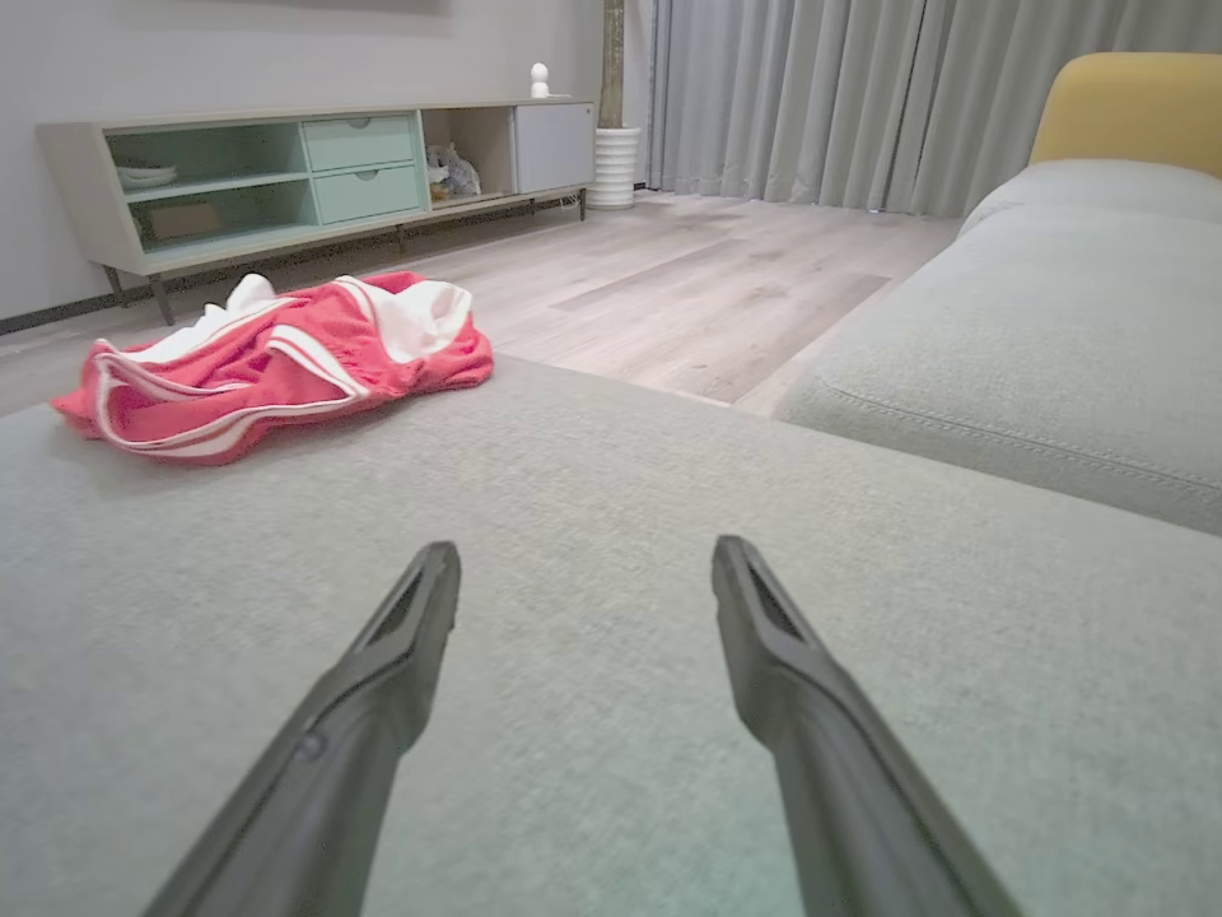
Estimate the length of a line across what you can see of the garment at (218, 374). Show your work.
Real size: about 26.3 cm
Edge pixels: (67, 421), (469, 297)
Size in pixels = sqrt((469 - 67)^2 + (421 - 297)^2) = 421 px
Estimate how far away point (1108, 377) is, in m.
0.448
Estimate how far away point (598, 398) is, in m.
0.391
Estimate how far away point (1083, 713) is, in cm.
17.3
